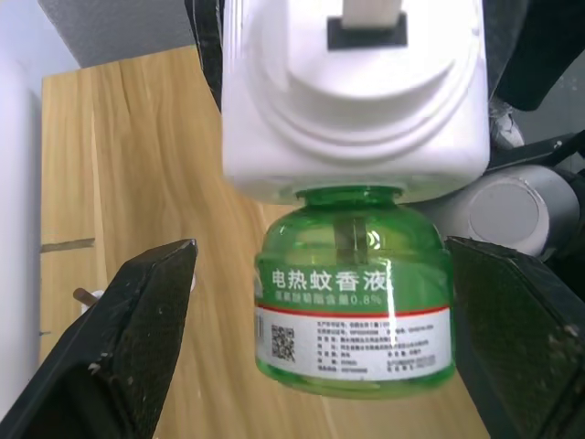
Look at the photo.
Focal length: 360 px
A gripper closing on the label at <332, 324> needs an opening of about 20 mm.
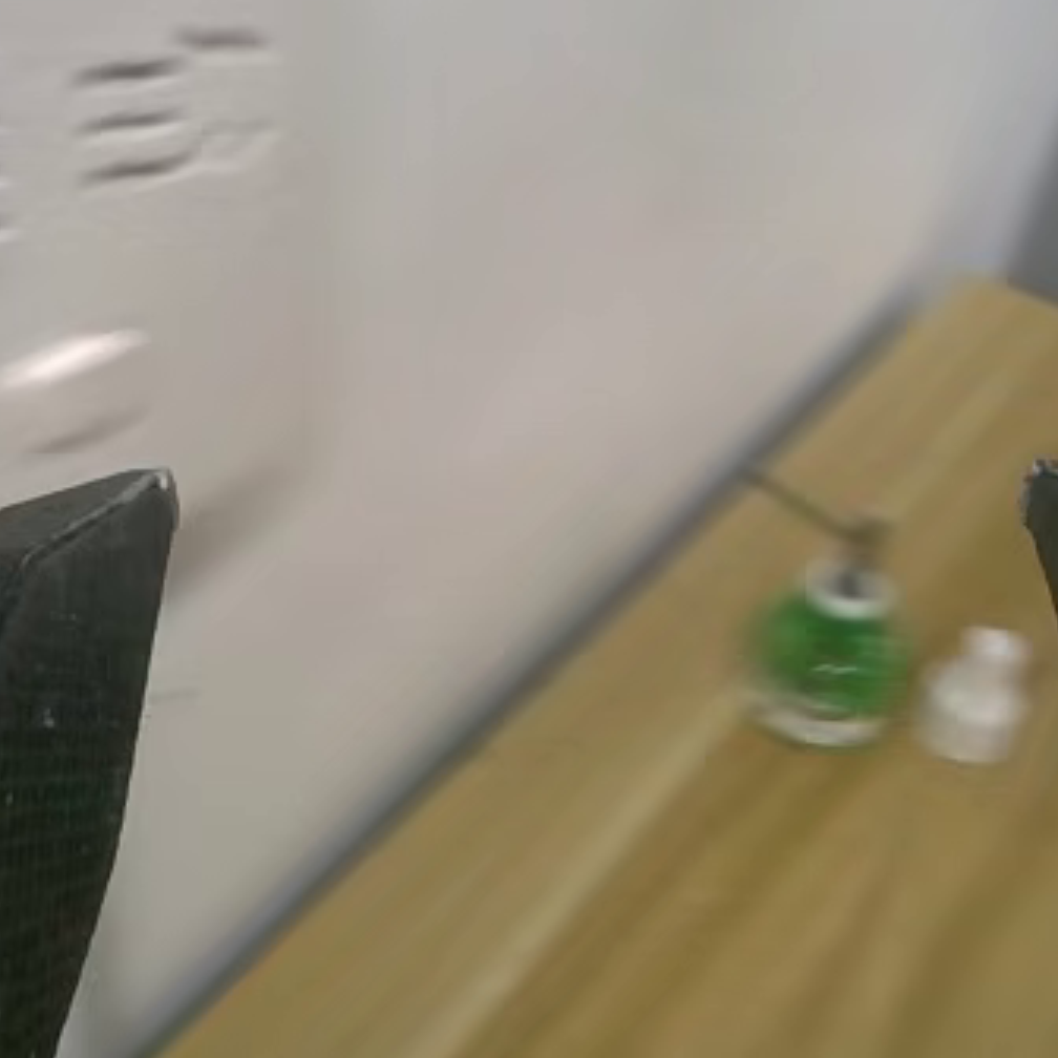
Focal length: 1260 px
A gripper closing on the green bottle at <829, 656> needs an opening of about 41 mm.
